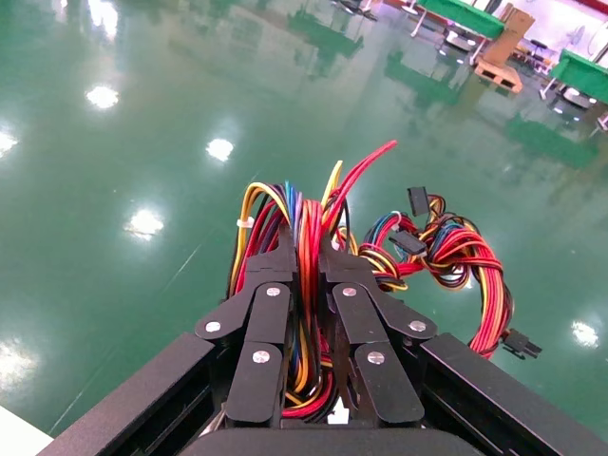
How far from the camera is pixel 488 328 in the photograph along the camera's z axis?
0.261 meters

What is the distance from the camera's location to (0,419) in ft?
1.410

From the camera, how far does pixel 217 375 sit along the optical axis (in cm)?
9.6

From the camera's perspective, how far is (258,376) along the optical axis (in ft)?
0.275

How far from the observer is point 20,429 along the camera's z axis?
43.1 cm

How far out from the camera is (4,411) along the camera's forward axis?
1.451 ft

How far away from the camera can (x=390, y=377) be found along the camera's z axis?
84 millimetres
